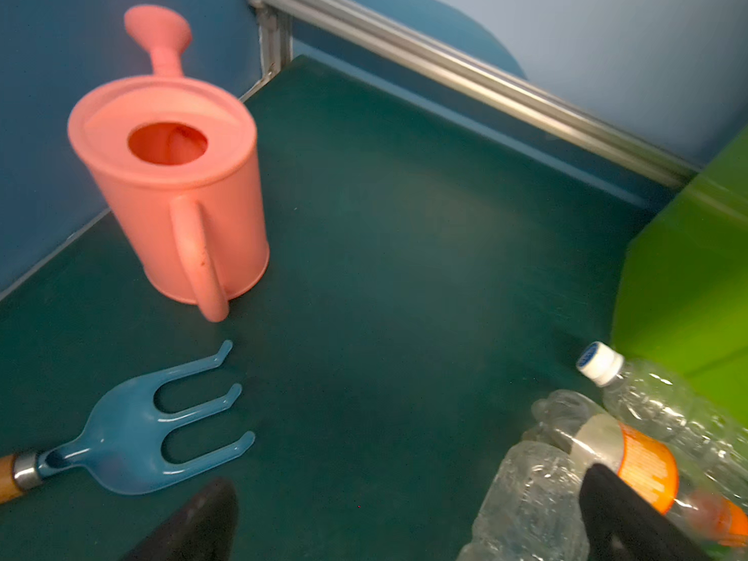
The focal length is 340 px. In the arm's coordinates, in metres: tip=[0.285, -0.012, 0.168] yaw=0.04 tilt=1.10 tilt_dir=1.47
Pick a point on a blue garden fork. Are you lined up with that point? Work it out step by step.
Blue garden fork: at (133, 442)
Spot straight below the gripper: (332, 523)
Offset right in the image: about -0.127 m
Offset up in the image: about 0.039 m
Image right, in the arm's axes = (cos(yaw), sin(yaw)) = (cos(0.04), sin(0.04)) = (0.999, 0.040)
Image up, in the arm's axes = (-sin(yaw), cos(yaw)) = (-0.040, 0.999)
Move = offset right * image right + offset up * image up = -0.127 * (0.999, 0.040) + 0.039 * (-0.040, 0.999) = (-0.128, 0.034) m
New position = tip + move = (0.285, -0.012) + (-0.128, 0.034) = (0.157, 0.022) m
Distance to move = sqrt((-0.128)^2 + 0.034^2) = 0.132 m
Lined up (within 0.02 m)? 0.132 >= 0.02, so no
